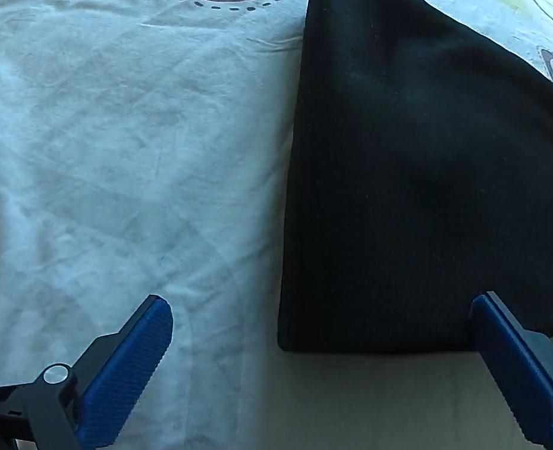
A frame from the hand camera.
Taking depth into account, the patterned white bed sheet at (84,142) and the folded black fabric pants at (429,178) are 15.2 cm apart.
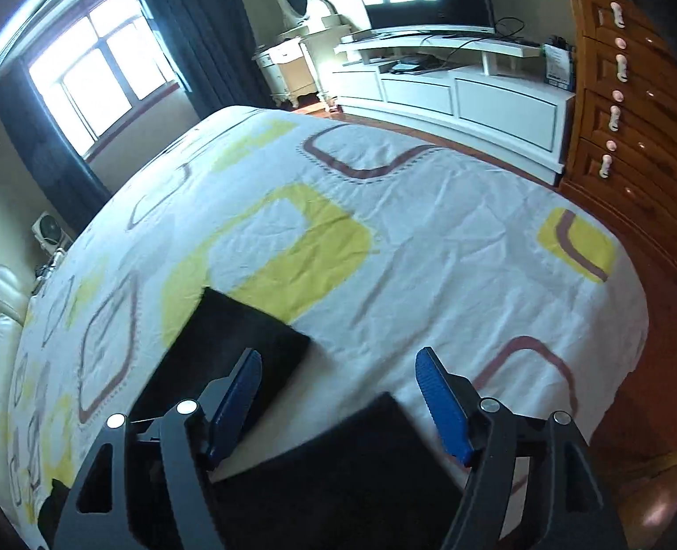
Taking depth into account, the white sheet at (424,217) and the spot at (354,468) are 23.9 cm apart.
